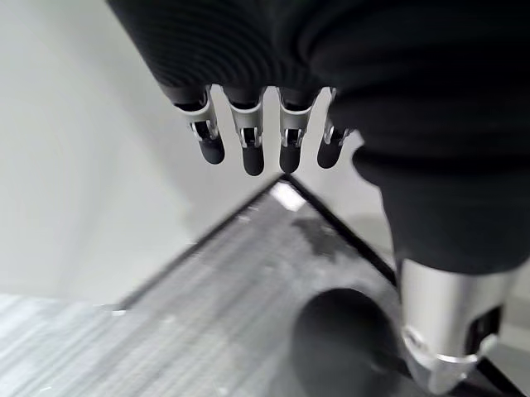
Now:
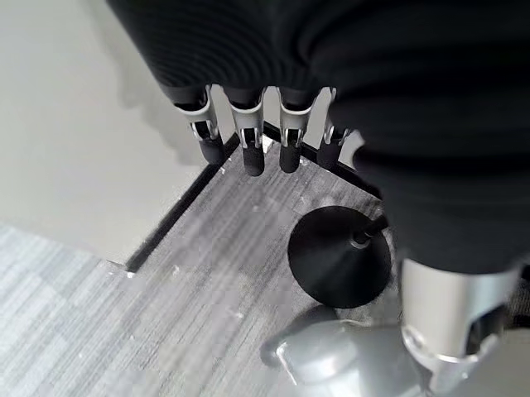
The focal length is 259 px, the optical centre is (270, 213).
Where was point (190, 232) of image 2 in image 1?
[196, 280]
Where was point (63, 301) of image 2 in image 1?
[43, 321]
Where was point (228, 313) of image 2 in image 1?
[213, 385]
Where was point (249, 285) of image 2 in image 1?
[243, 358]
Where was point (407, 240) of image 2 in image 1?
on the gripper
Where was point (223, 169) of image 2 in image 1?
[246, 220]
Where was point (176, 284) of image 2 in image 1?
[166, 335]
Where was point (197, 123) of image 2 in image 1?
on the gripper
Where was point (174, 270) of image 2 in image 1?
[167, 318]
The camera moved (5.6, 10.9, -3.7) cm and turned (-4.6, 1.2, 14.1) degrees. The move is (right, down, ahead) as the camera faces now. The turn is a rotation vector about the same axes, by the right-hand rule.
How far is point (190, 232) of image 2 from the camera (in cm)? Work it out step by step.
In image 1: (196, 280)
Lens distortion: small
With the camera's turn undone = (196, 280) rotated by (4.6, -1.2, -14.1) degrees = (208, 275)
Shift in y = 275 - 232 = 43 px
Pixels from centre = 275 - 213 = 62 px
Depth = (focal length · move down - pixels from centre · move ahead) / shift = (259 · 10.9 - 62 · (-3.7)) / 43 = (2823.1 - (-229.4)) / 43 = 3052.5 / 43 = 71.0 cm
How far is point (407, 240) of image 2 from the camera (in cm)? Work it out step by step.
In image 1: it moves with the camera, so can't triangulate
Estimated depth ≈ 7.6 cm
